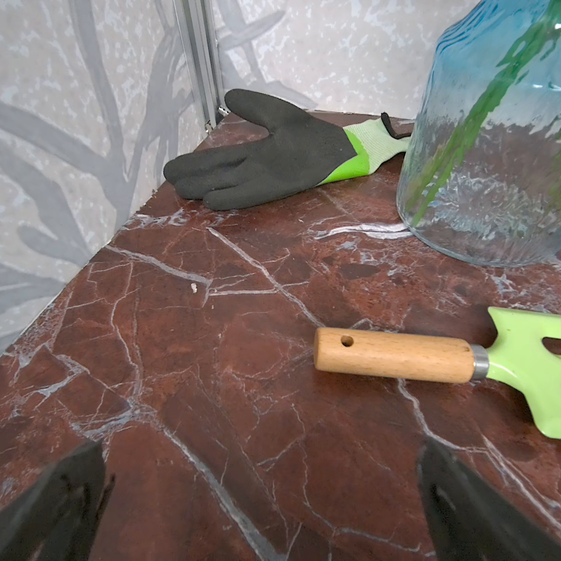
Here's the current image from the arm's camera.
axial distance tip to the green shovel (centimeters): 6.6
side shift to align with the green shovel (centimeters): 7.1 right
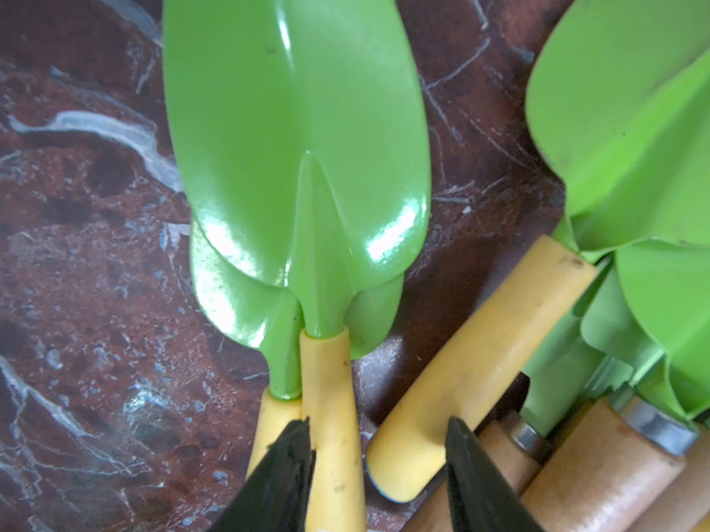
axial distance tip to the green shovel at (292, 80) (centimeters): 2.8
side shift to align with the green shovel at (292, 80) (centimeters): 2.2 left
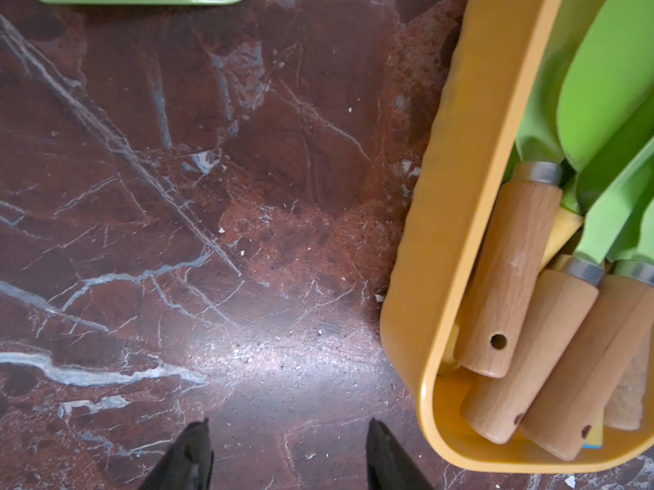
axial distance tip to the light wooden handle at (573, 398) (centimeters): 3.1
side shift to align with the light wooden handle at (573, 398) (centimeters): 12.6 right
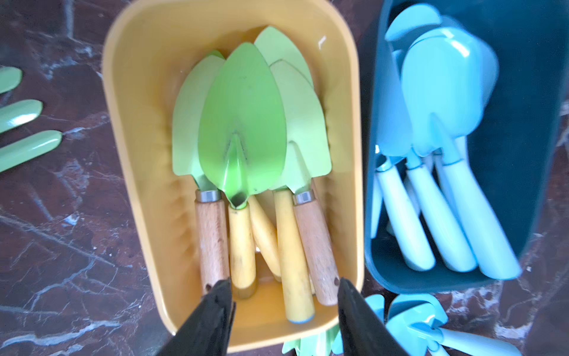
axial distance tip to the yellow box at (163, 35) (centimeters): 10.9
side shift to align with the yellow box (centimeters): 8.7 left
